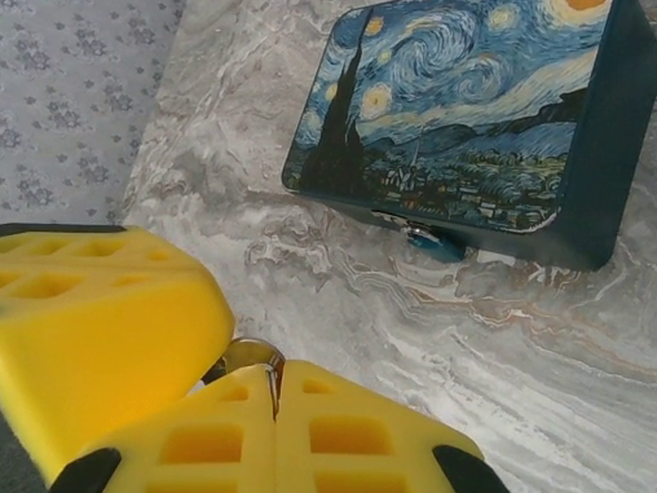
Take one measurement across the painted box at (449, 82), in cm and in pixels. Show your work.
Physical size ≈ 18.5 cm
Edges: (325, 48), (643, 136)
Apparent size = sqrt((643 - 325)^2 + (136 - 48)^2) = 330 px
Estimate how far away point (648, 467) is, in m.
0.208
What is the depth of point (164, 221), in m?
0.586
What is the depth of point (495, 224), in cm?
21.2
